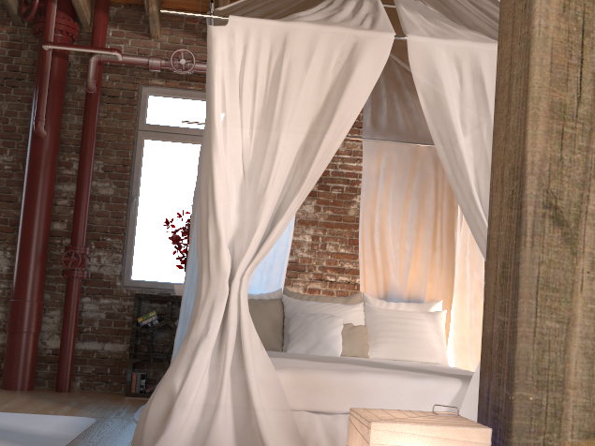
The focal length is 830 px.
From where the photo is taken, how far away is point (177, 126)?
7380 millimetres

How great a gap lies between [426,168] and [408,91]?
0.72 m

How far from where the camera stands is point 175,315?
713 centimetres

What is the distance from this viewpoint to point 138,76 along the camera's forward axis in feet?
24.0

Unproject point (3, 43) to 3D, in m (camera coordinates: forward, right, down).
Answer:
(7.23, -2.54, -1.55)

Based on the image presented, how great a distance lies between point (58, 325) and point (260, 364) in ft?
12.3

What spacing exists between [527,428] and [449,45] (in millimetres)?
2307

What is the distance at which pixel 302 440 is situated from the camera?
3.62m

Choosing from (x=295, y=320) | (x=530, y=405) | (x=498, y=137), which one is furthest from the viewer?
(x=295, y=320)

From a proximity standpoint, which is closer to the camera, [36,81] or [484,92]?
[484,92]

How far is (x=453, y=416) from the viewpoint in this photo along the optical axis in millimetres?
2278

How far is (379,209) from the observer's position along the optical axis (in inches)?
239

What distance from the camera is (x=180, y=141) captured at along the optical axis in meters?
7.38

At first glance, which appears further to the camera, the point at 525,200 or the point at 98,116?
the point at 98,116

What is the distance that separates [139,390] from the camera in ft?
22.2

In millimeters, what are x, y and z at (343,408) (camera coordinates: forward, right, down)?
(3831, 220, 868)

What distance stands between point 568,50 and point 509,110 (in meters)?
0.22

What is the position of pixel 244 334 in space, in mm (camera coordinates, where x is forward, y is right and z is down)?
(3686, -234, 500)

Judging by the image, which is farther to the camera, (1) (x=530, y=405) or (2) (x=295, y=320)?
(2) (x=295, y=320)

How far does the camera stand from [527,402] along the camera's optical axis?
205cm

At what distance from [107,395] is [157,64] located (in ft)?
9.03

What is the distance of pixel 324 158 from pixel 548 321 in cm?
190

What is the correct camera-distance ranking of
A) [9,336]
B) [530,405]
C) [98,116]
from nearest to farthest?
[530,405], [9,336], [98,116]
